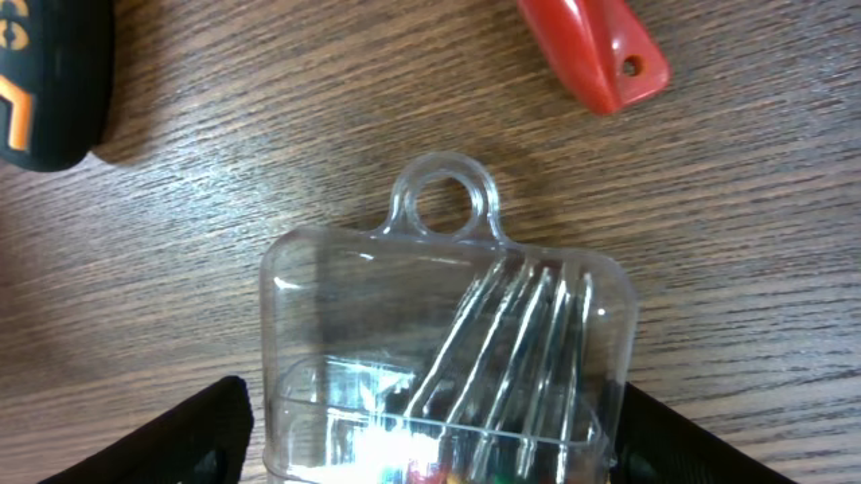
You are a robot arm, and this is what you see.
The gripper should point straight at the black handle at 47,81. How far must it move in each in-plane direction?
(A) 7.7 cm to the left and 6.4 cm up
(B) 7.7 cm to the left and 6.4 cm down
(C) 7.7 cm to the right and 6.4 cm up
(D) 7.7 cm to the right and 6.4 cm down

(A) 7.7 cm to the left and 6.4 cm up

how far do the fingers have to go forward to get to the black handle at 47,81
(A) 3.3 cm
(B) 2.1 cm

(B) 2.1 cm

